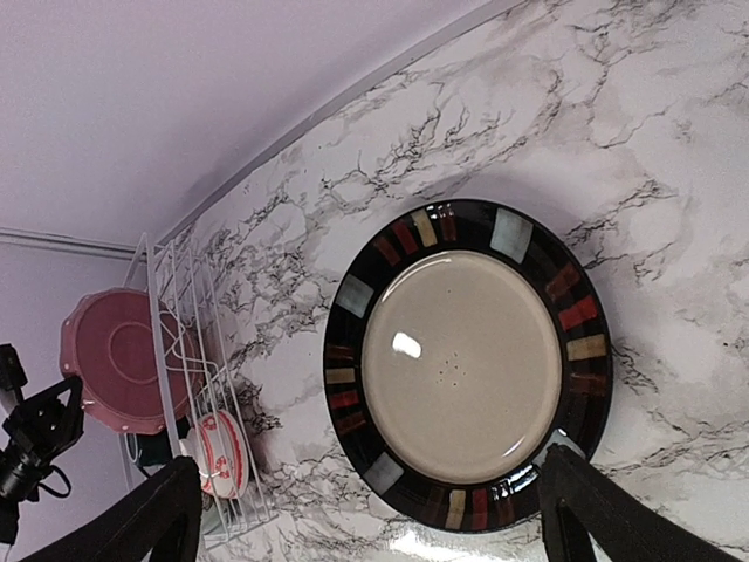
Prompt: The black plate @ 461,223: lateral and vertical shift needed to align the TCP? In cm, please. Return JSON. Positive means left and up.
Response: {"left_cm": -6.1, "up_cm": 0.6}

Prompt: how far to the pink plate @ 108,336 from the fingertips
In cm, please. Return JSON.
Response: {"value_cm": 43.3}

Prompt: How far forward along the gripper's axis does the black plate @ 461,223 sit relative to the gripper's fingertips? In cm, please. Return JSON.
Response: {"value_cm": 18.4}

